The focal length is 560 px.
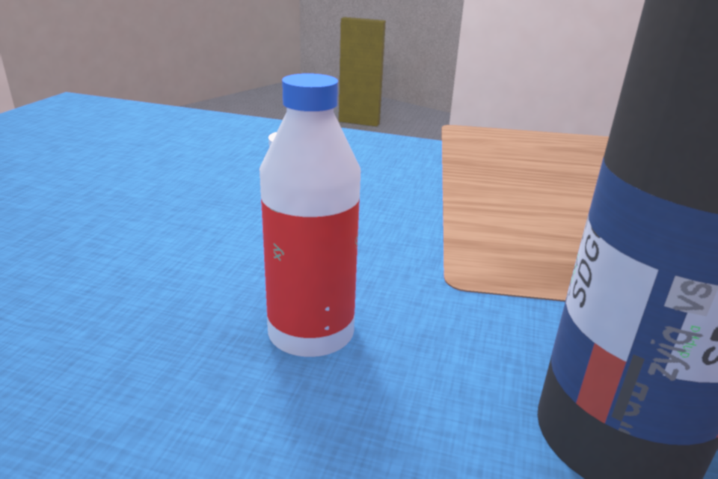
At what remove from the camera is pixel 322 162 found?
305 millimetres

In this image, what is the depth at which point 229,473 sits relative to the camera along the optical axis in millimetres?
282

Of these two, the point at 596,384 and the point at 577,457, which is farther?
the point at 577,457

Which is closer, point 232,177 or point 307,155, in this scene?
point 307,155

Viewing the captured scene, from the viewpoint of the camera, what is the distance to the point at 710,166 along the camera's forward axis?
0.659ft

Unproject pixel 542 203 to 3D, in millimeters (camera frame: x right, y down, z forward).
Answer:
(188, -36, 576)

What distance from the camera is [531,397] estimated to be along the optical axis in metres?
0.337

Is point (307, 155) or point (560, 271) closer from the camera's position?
point (307, 155)

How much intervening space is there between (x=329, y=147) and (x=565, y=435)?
0.642 ft

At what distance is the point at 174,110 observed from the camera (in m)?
0.816

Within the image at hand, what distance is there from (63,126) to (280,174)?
1.834 feet

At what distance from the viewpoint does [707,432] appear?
0.256 m

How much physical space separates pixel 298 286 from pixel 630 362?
18.1 centimetres

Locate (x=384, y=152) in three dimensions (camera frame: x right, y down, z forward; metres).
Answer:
(0.032, -0.108, 0.696)

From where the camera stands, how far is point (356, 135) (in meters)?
0.747

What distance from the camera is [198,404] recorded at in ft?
1.054

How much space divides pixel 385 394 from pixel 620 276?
15.4 cm
